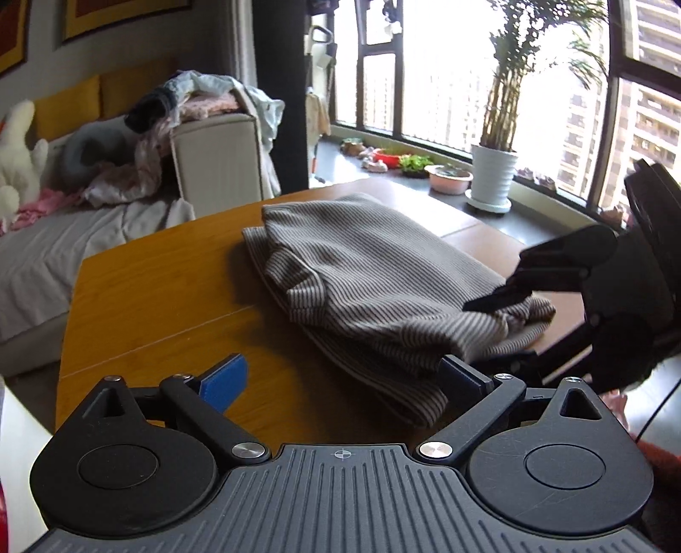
### How far back from the lens is the beige armrest at column 217, row 158 (inches)?
29.6

### whether the potted plant at column 494, row 175 is farther from the viewer than the striped knit garment at column 375, row 272
yes

### From the potted plant at column 494, row 175, how far is the striped knit garment at column 375, row 272 (inches)?
70.2

### Depth estimate for the wooden table at column 149, row 298, please. Use inches.
12.2

### depth from camera for the spot at column 473, row 33
Use inches.
68.3

